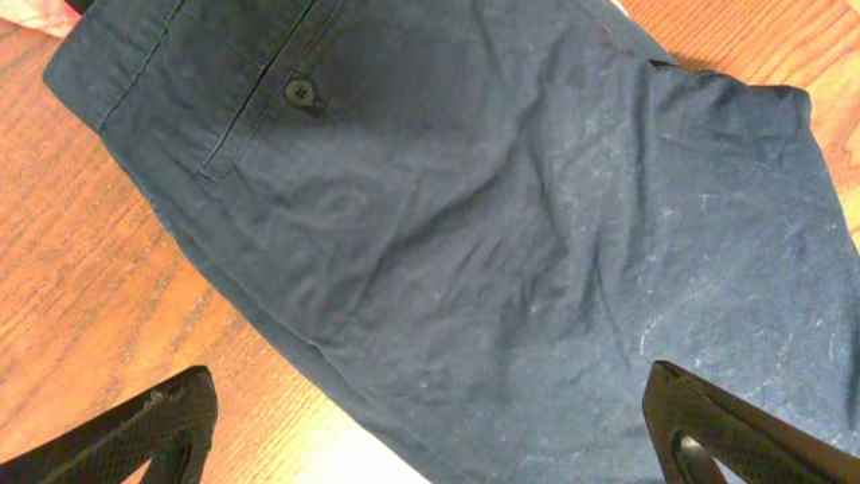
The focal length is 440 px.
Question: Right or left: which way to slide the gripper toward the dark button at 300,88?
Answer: left

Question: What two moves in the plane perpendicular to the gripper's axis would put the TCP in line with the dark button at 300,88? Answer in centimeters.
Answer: left by 6.9 cm and up by 4.8 cm

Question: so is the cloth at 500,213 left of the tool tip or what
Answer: no

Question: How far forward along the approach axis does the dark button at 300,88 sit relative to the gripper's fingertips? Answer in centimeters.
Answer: 17.7 cm

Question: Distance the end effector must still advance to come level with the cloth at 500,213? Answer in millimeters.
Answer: 161 mm

